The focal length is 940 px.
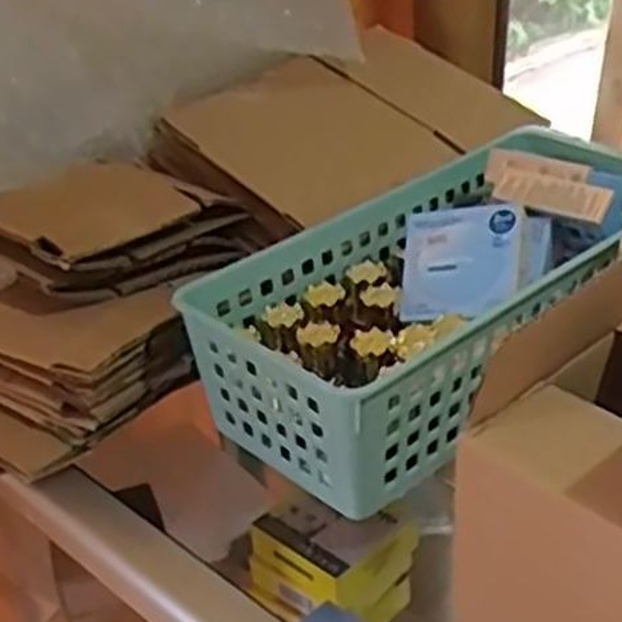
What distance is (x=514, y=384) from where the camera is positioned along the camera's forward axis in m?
0.322

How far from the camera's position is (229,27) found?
643mm

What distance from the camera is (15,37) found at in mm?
622

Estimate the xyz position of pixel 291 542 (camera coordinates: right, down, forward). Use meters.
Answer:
(-0.014, 0.162, 0.640)

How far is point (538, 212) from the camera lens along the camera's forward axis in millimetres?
526

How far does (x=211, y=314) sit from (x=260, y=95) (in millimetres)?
209

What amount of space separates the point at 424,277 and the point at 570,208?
85 mm

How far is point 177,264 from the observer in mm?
558

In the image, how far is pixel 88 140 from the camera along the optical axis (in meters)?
0.628

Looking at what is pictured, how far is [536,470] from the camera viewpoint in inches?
12.15

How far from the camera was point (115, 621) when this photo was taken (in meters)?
0.590

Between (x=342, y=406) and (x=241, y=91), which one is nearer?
(x=342, y=406)

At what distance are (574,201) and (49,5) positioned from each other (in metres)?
0.345

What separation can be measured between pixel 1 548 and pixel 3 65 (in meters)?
0.432

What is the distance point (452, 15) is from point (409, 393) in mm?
462

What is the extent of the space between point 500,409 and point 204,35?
395 mm

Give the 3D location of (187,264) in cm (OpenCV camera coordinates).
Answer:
(-7.2, -2.4, 56.5)

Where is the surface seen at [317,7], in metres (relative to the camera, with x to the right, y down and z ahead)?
(0.005, -0.195, 0.672)

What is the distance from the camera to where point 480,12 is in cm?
80.5
